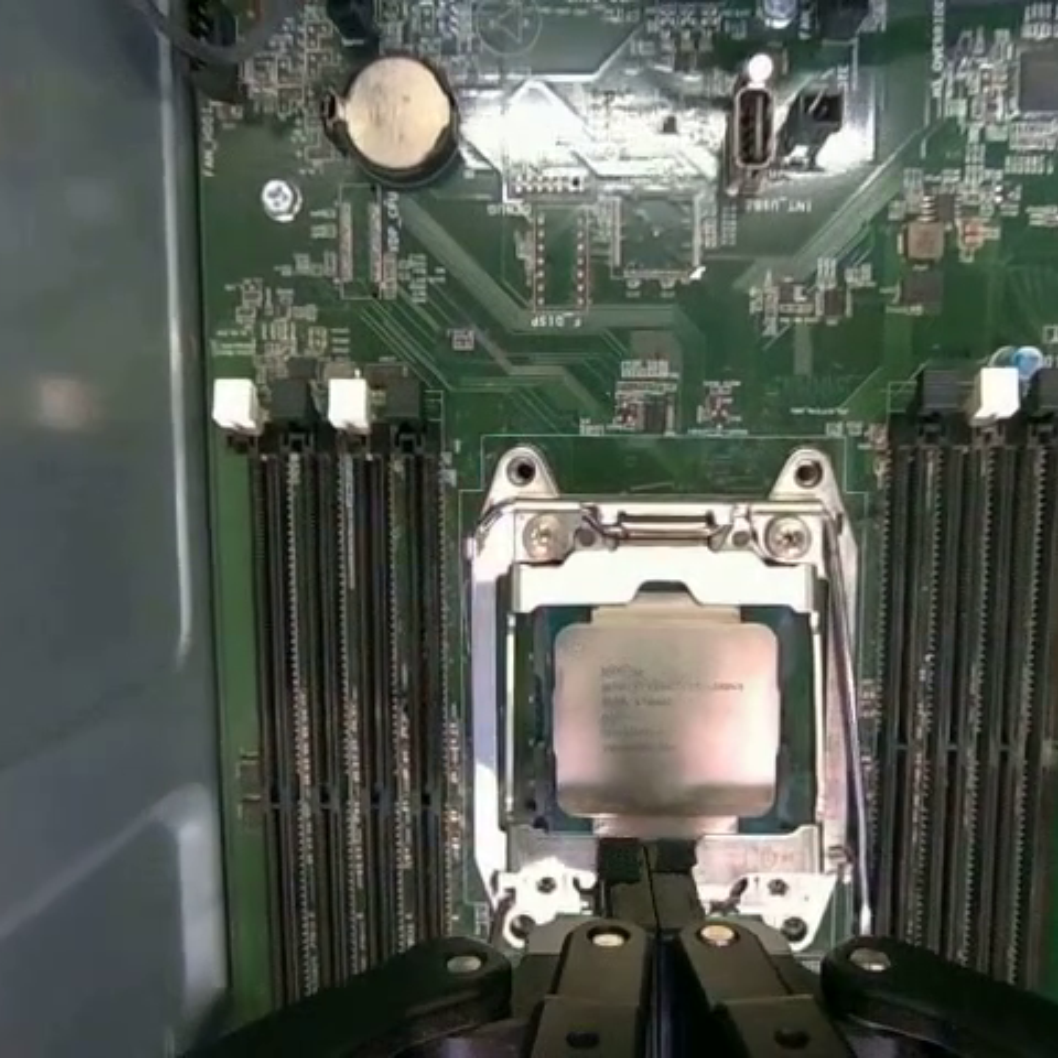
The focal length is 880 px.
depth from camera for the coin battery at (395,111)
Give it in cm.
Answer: Around 16.0 cm.
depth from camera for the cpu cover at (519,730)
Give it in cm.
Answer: Around 17.6 cm.
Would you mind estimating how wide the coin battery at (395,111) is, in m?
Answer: Maybe 0.024 m.
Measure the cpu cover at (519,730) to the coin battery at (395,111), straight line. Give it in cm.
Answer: Straight line: 12.0 cm.
